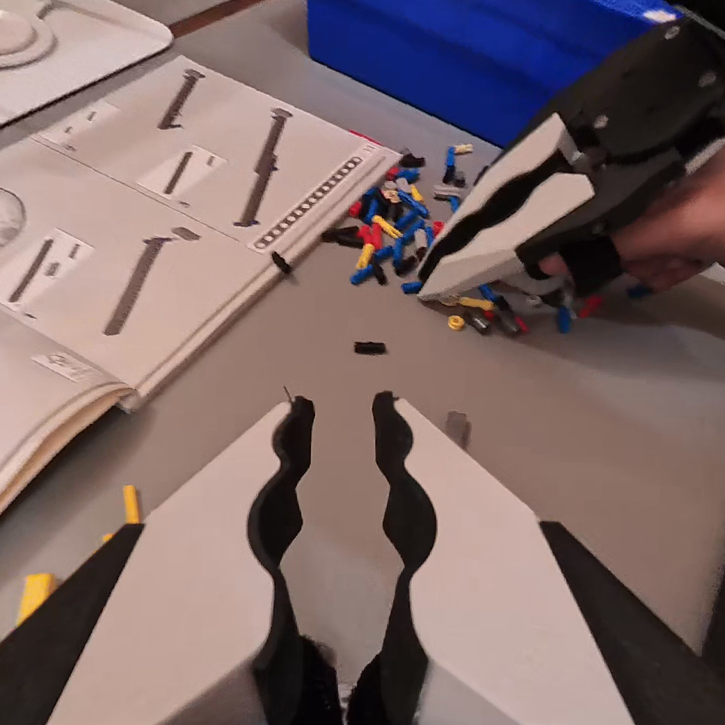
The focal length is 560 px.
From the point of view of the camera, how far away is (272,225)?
356mm

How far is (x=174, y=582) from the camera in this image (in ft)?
0.256

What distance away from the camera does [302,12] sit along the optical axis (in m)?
0.566

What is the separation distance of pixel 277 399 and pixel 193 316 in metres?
0.065

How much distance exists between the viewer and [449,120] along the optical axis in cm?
47.1

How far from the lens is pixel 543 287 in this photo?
12.75 inches

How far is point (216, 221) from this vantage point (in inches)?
13.81

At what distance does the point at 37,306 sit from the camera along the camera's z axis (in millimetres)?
287

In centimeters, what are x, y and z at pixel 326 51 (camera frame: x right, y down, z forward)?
(-2.9, -23.6, 49.7)

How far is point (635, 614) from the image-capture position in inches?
2.92

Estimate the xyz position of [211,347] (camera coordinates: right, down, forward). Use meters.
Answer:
(-0.078, -0.005, 0.291)

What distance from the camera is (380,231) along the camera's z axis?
1.206 ft

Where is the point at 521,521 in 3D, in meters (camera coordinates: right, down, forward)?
(0.027, 0.028, 0.093)
